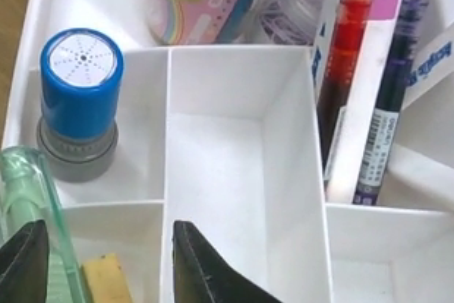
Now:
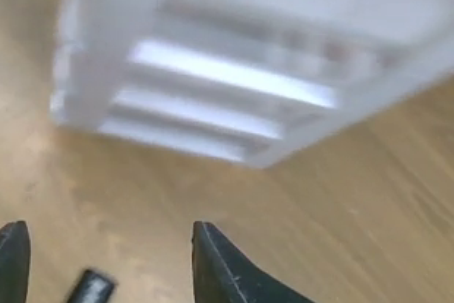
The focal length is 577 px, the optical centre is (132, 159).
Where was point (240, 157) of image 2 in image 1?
out of view
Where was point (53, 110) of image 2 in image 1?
out of view
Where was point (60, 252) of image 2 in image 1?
out of view
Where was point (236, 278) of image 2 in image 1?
on the gripper
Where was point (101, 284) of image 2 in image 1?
out of view
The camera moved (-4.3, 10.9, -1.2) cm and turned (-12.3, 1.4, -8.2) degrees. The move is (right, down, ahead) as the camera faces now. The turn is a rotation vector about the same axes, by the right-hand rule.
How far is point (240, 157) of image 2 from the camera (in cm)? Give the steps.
Same point in image 1: out of view, so can't triangulate
Depth by eye ≈ 41.8 cm
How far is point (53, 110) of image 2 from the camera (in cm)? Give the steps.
Same point in image 1: out of view, so can't triangulate
Depth by eye ≈ 41.4 cm
